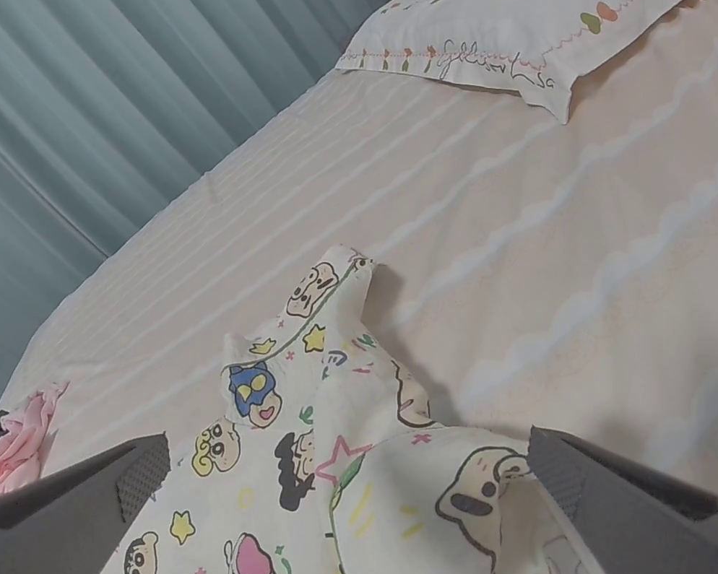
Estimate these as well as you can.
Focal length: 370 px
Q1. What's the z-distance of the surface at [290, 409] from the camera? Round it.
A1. Around 0.23 m.

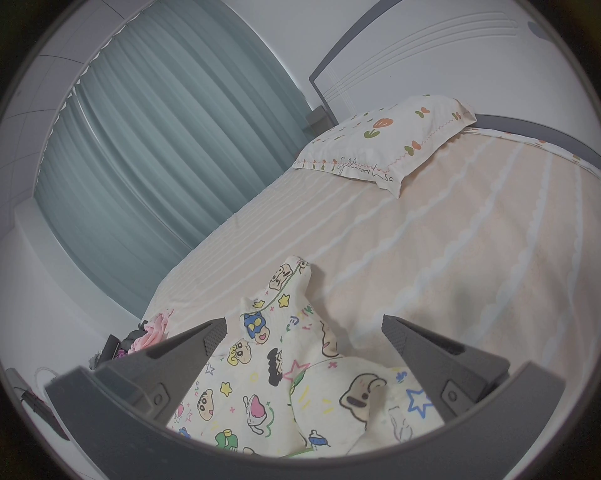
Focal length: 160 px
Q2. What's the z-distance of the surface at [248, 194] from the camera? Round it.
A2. Around 1.34 m.

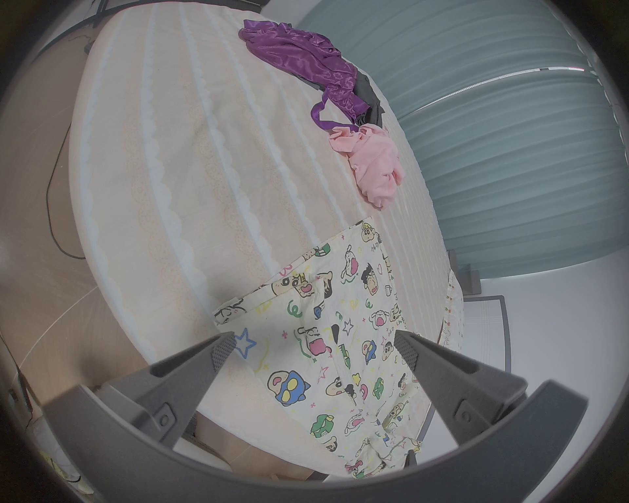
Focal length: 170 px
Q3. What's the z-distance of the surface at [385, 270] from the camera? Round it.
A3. Around 0.35 m.

